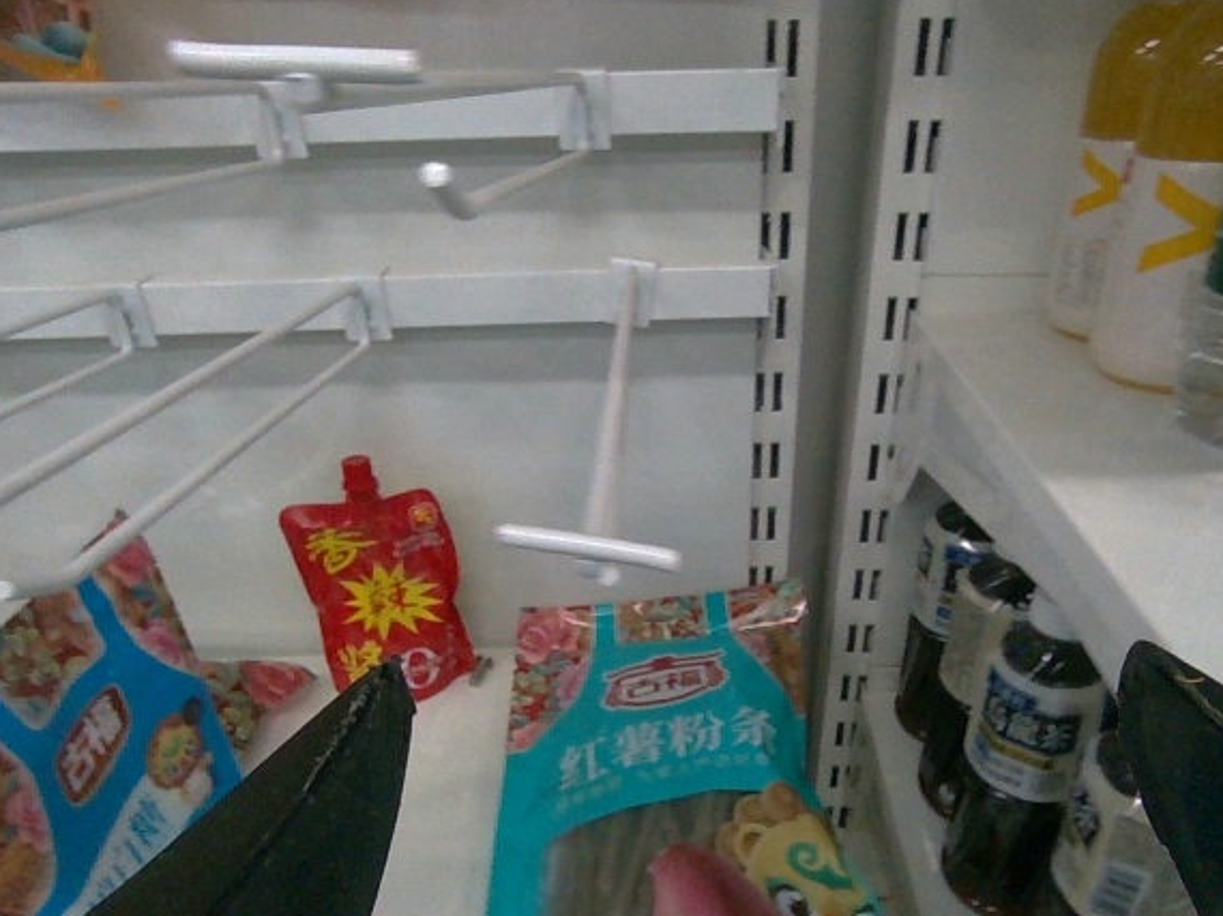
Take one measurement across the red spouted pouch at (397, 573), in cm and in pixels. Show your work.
Physical size: about 9.3 cm
Edge pixels: (313, 602), (455, 554)
Apparent size = sqrt((455 - 313)^2 + (602 - 554)^2) = 150 px
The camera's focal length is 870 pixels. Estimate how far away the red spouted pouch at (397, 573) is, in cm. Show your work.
Distance from the camera = focal length * physical size / apparent size = 870 * 9.3 / 150 = 53.9 cm
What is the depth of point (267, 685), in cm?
55.4
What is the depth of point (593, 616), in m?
0.611
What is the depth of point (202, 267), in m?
0.479
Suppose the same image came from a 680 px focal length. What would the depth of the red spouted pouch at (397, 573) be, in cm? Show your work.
Distance from the camera = focal length * physical size / apparent size = 680 * 9.3 / 150 = 42.2 cm
